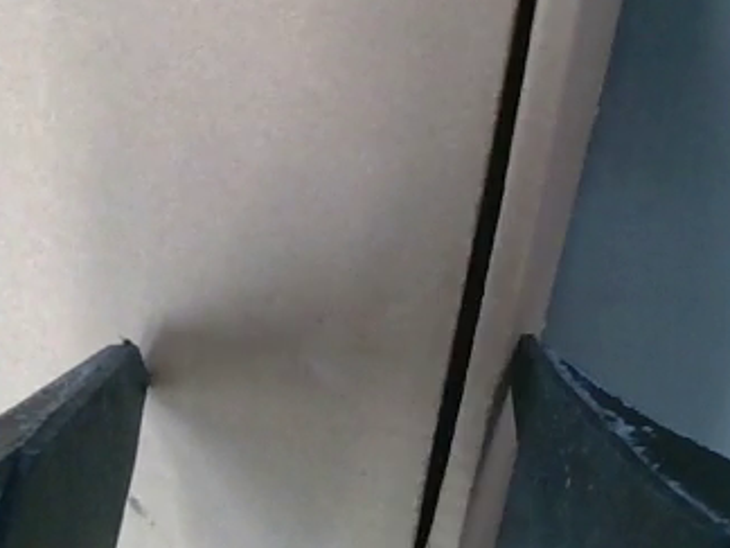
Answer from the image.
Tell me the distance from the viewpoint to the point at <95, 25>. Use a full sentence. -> From the lens, the point at <95, 25> is about 14.4cm away.
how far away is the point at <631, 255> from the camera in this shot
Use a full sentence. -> The point at <631, 255> lies at roughly 17.9cm from the camera.
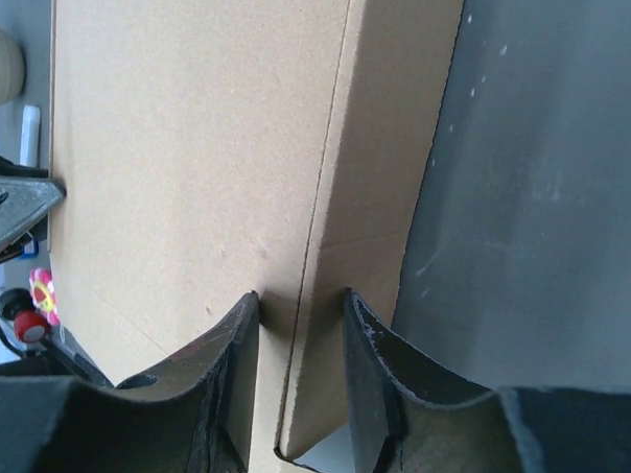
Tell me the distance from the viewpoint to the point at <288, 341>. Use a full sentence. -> From the lens, the point at <288, 341> is about 14.0cm away.
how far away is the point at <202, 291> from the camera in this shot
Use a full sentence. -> The point at <202, 291> lies at roughly 17.4cm from the camera.
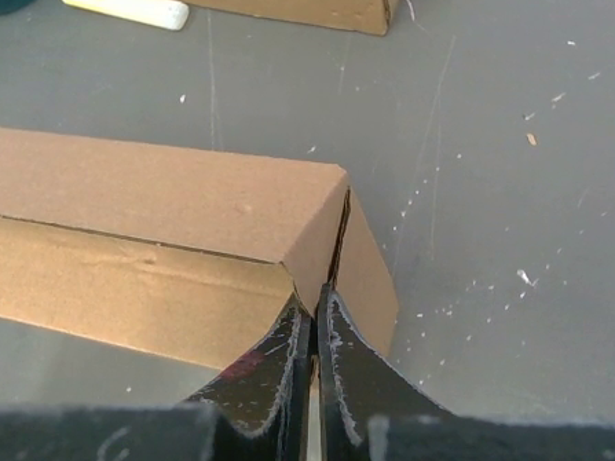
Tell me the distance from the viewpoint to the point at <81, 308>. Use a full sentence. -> From the lens, the point at <81, 308> is about 17.9cm away.
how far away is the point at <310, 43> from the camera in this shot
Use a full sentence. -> The point at <310, 43> lies at roughly 39.8cm from the camera.
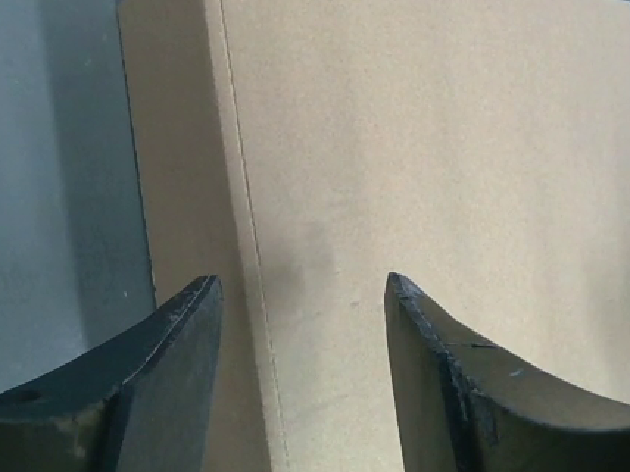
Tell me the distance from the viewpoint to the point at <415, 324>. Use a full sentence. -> From the lens, the point at <415, 324> is about 11.0cm away.
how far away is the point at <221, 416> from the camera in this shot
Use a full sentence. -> The point at <221, 416> lies at roughly 17.7cm from the camera.
